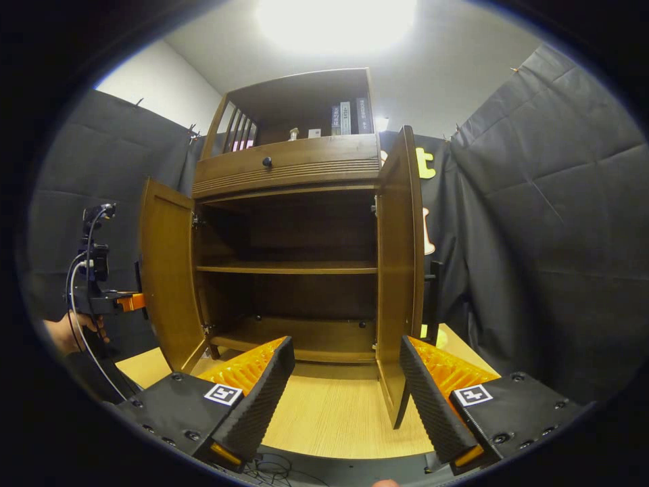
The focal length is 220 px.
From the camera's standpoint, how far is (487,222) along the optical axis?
0.885m

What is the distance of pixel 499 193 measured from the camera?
2.487 feet

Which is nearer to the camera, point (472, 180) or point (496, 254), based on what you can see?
point (496, 254)

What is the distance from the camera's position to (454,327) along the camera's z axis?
3.519 feet

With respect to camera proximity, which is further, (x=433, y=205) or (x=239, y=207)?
(x=433, y=205)

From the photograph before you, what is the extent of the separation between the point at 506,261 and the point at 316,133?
1045 mm

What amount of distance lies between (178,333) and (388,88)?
2.236 m

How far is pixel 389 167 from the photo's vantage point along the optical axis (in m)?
0.338

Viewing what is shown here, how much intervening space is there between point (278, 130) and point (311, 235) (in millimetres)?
621

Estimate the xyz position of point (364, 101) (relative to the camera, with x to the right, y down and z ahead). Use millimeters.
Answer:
(128, -604, 649)

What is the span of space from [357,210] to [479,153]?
0.835m

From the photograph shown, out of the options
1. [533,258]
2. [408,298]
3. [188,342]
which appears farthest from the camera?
[533,258]

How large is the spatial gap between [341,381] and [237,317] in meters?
0.501

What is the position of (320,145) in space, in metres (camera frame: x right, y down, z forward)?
(-0.018, -0.293, 0.527)

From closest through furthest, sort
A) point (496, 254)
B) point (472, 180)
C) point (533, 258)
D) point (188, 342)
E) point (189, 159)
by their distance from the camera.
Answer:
point (188, 342), point (533, 258), point (496, 254), point (472, 180), point (189, 159)

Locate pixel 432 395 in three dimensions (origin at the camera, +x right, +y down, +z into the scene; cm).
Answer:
(4.4, 7.5, 6.4)

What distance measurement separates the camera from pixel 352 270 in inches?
20.55

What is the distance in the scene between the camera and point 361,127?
643 mm

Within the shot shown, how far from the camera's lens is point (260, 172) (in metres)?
0.546

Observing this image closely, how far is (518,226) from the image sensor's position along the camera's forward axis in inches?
25.48

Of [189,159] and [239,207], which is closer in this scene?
[239,207]

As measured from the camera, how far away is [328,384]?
1.686ft

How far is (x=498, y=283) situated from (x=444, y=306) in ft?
1.570
